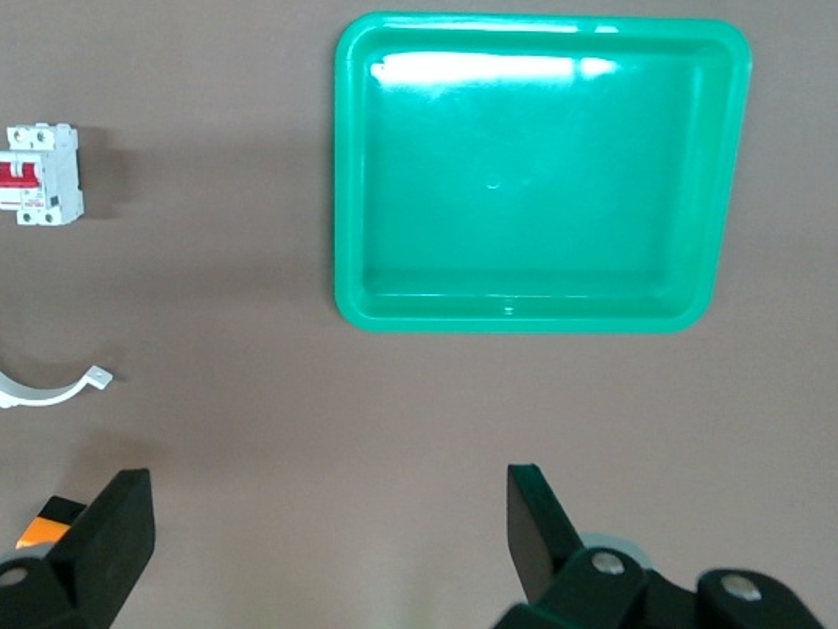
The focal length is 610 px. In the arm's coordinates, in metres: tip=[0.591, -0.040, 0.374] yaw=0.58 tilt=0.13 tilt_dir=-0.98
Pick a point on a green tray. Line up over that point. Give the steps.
Green tray: pixel (539, 313)
Spot straight below the gripper: (351, 223)
Gap right in the picture ≈ 0.166 m
Gap up in the picture ≈ -0.085 m
Picture right, in the arm's axes = (cos(yaw), sin(yaw)) = (cos(0.58), sin(0.58)) = (0.836, 0.548)
Picture up, in the arm's axes = (-sin(yaw), cos(yaw)) = (-0.548, 0.836)
Move = gap right × picture right + gap up × picture up = 0.166 × (0.836, 0.548) + (-0.085) × (-0.548, 0.836) = (0.185, 0.020) m
Target = tip + move = (0.591, -0.040) + (0.185, 0.020) = (0.776, -0.020) m
Length of the move = √(0.185² + 0.020²) = 0.186 m
Lined up before moving (within 0.02 m)? 0.186 ≥ 0.02, so no
